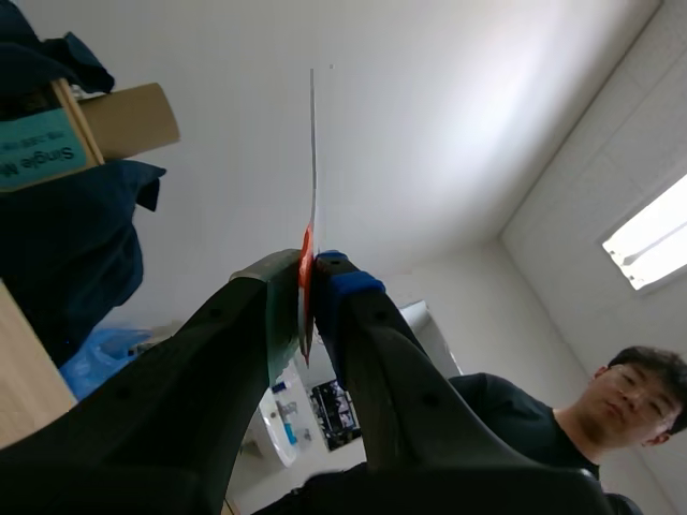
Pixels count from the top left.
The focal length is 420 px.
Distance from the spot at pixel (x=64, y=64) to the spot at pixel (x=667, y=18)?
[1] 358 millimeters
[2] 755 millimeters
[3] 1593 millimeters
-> [3]
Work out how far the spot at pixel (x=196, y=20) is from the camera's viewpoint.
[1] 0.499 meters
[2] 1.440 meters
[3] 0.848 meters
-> [3]
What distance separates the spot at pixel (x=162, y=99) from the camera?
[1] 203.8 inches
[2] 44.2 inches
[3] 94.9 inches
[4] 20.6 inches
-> [4]
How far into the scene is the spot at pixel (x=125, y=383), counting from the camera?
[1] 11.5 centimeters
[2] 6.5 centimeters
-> [2]
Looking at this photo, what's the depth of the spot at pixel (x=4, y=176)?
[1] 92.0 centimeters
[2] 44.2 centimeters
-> [2]
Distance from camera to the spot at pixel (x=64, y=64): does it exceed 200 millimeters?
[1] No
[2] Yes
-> [2]
